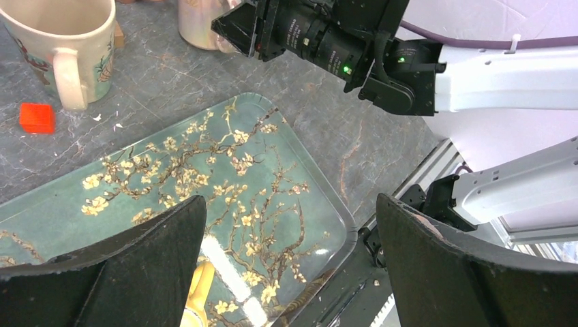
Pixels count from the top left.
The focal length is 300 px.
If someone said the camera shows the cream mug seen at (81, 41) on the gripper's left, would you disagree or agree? agree
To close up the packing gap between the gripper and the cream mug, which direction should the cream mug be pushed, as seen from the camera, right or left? right
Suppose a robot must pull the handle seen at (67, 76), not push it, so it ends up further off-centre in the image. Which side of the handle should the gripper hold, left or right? left
